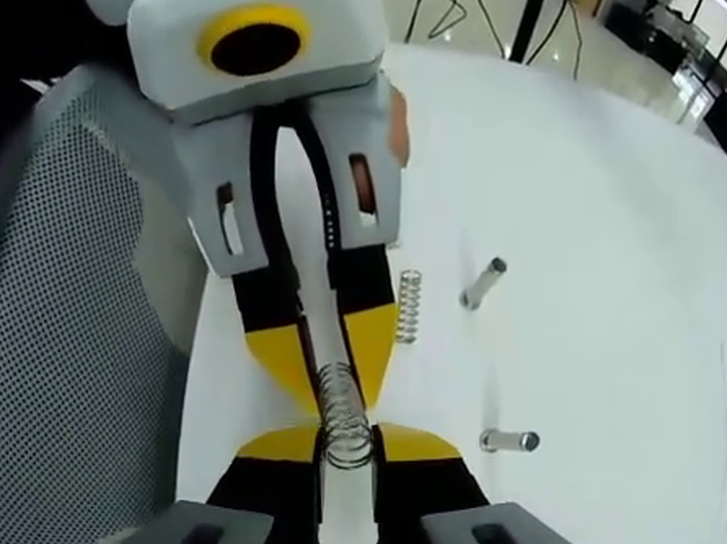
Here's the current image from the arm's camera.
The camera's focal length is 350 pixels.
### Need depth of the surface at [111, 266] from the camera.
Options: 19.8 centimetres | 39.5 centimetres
19.8 centimetres

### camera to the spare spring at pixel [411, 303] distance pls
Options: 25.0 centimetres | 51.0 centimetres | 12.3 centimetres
25.0 centimetres

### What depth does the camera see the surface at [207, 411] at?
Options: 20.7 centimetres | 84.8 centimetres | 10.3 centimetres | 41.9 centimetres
20.7 centimetres

